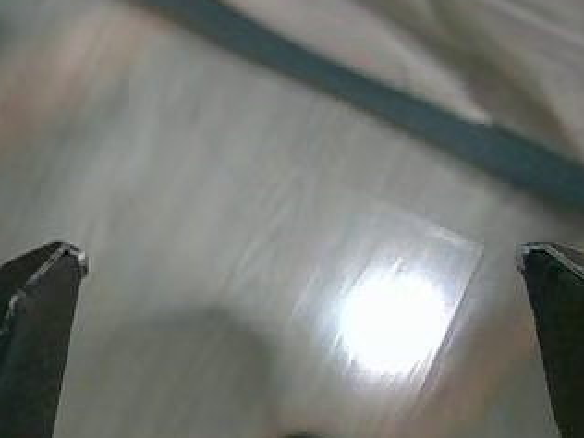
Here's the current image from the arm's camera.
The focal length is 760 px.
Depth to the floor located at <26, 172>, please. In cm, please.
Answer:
64.5 centimetres
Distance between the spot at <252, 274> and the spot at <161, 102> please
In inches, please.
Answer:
6.7 inches
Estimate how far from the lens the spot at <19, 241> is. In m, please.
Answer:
0.640 metres
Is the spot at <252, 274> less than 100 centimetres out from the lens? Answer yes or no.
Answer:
Yes
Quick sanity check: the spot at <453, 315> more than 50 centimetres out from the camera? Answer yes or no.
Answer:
Yes
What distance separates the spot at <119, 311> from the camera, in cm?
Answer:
64.3 centimetres
